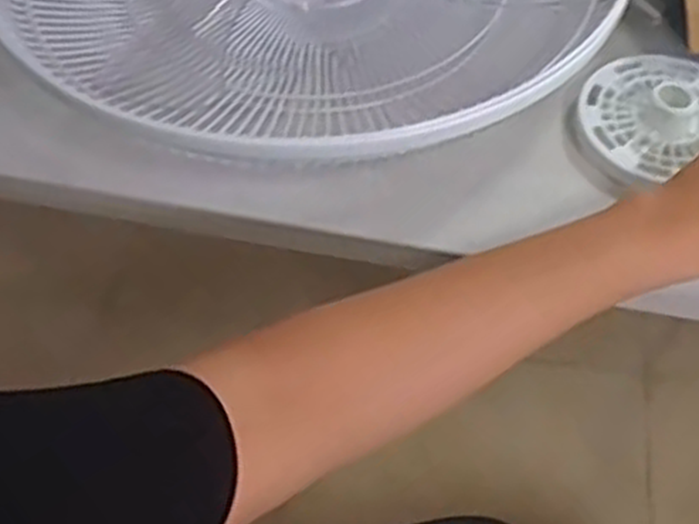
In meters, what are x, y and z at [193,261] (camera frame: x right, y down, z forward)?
(-0.265, -0.008, 1.620)

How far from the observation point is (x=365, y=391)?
0.436 m

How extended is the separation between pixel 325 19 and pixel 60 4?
0.180 m

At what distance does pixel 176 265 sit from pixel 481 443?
2.256ft

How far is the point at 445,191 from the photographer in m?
0.565

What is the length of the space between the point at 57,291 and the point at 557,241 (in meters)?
1.316

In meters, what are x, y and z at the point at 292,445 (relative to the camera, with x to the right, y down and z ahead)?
(-0.024, 0.080, 0.428)

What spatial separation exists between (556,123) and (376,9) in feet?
0.534

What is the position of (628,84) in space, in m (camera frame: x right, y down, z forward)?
(0.190, -0.120, 0.586)

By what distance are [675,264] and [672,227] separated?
0.020 metres

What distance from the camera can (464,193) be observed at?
22.30 inches

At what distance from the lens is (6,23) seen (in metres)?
0.575

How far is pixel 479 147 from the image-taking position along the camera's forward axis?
0.577 m

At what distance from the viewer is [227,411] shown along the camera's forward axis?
1.344 ft

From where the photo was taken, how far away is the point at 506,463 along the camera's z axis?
1.161 meters

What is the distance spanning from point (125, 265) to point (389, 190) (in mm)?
1127

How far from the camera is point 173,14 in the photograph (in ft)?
2.111

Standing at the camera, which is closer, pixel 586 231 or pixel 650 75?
pixel 586 231

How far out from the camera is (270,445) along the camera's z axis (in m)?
0.420
